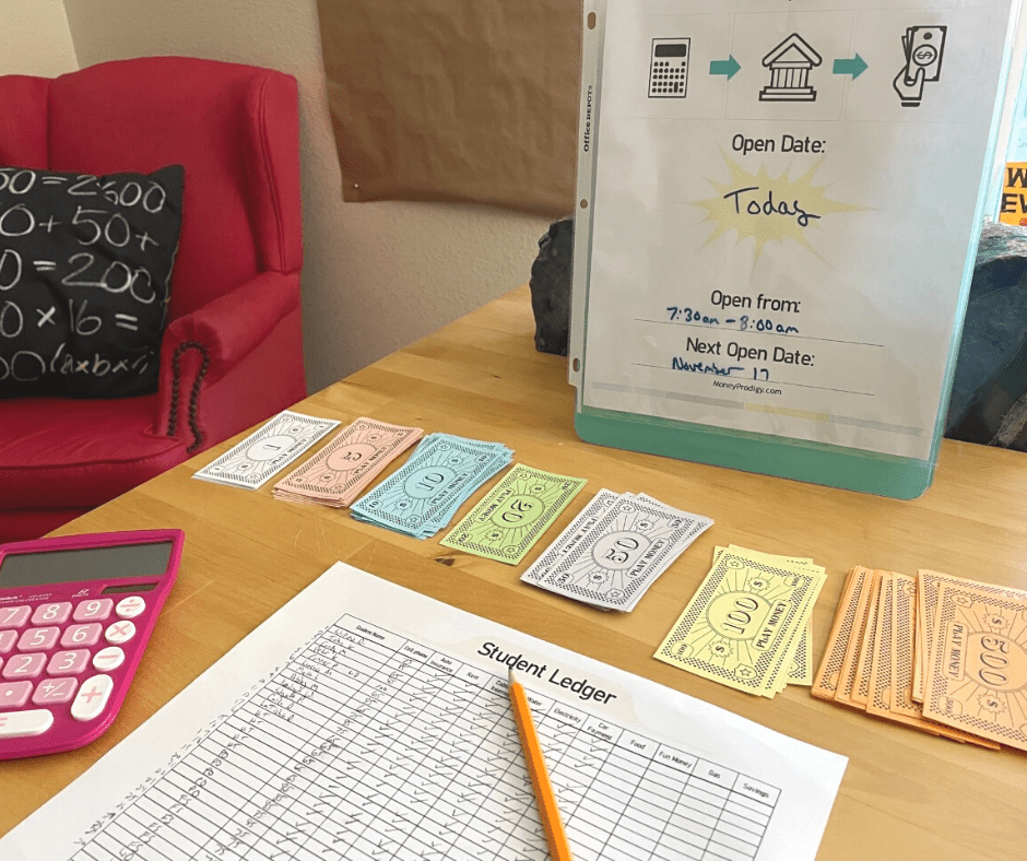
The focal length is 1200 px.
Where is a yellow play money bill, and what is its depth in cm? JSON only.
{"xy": [743, 623], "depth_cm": 65.1}
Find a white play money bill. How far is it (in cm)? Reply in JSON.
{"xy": [624, 554], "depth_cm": 70.4}
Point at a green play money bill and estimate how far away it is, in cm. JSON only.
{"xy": [514, 514], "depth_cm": 74.4}
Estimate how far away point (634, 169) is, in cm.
74.9
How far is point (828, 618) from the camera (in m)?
0.653
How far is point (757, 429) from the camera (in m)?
0.765
